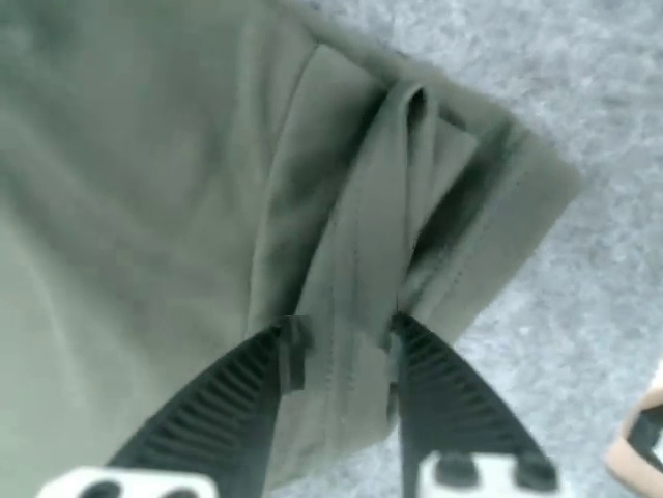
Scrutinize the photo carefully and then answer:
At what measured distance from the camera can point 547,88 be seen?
124 millimetres

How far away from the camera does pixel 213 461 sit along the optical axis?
8.3 cm

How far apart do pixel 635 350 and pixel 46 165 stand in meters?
0.18

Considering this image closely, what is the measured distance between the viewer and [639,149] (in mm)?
128

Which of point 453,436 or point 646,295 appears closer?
point 453,436

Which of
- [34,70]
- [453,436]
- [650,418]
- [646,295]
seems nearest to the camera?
[453,436]

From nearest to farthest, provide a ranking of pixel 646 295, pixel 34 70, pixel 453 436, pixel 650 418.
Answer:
1. pixel 453 436
2. pixel 34 70
3. pixel 646 295
4. pixel 650 418

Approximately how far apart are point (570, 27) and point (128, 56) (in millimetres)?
111

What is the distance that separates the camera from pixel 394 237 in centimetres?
12.2

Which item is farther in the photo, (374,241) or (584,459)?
(584,459)

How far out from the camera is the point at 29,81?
0.388 ft

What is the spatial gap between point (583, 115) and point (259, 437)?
0.12m

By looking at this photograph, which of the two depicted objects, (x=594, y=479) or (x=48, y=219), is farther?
(x=594, y=479)

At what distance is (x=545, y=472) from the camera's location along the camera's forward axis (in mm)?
75

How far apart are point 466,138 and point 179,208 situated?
0.257ft

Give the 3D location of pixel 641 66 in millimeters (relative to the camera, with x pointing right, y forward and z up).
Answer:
(81, 121, 48)

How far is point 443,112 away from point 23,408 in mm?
159

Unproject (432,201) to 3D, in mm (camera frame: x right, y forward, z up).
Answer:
(27, 122, 13)

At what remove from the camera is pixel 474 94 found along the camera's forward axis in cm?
12.2

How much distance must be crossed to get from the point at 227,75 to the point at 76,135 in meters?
0.04

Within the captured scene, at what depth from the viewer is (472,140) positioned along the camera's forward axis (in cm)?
11.8

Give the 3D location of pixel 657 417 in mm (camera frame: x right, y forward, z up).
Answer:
(112, 160, -57)

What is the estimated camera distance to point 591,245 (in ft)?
0.44
